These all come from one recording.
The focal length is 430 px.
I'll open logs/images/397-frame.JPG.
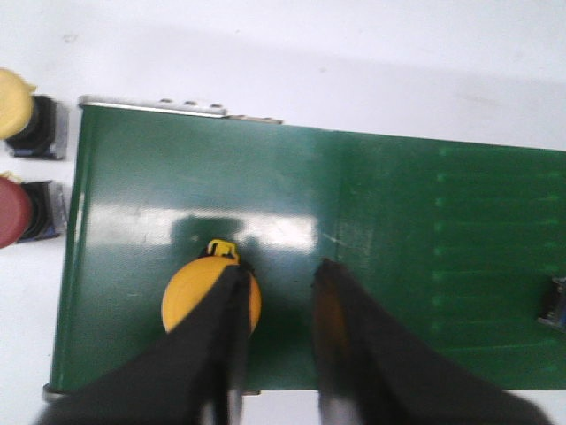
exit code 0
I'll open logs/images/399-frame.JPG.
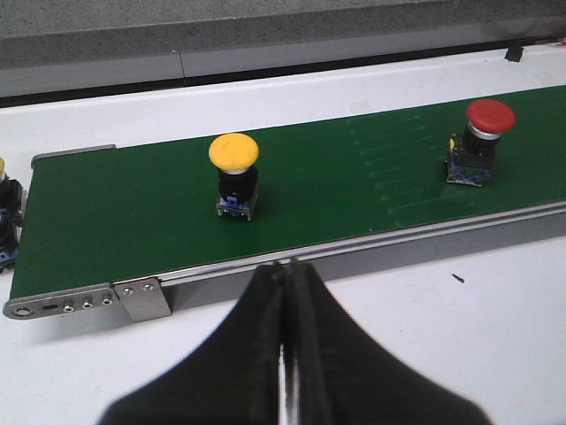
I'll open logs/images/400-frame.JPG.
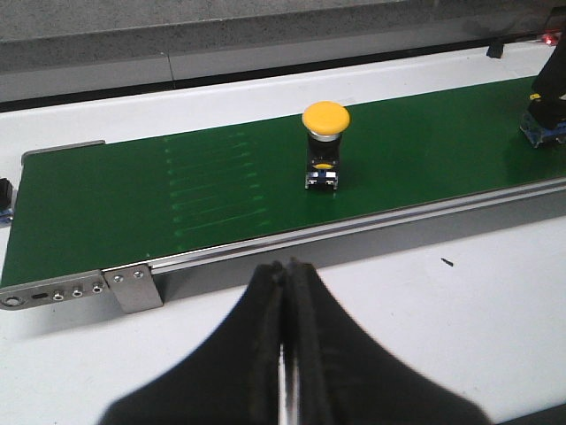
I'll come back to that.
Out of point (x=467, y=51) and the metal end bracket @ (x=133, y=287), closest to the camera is the metal end bracket @ (x=133, y=287).
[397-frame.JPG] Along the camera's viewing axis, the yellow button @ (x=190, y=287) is 18.7 centimeters out.
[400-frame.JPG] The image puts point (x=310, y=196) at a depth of 38.9 centimeters.
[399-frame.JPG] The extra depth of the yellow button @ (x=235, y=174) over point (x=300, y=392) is 25.7 centimeters.
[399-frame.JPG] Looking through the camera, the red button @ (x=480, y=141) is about 36.7 centimeters away.
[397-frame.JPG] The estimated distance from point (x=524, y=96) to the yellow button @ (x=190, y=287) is 31.0 centimeters.
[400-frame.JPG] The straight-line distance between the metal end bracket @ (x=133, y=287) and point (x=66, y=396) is 9.6 centimeters.
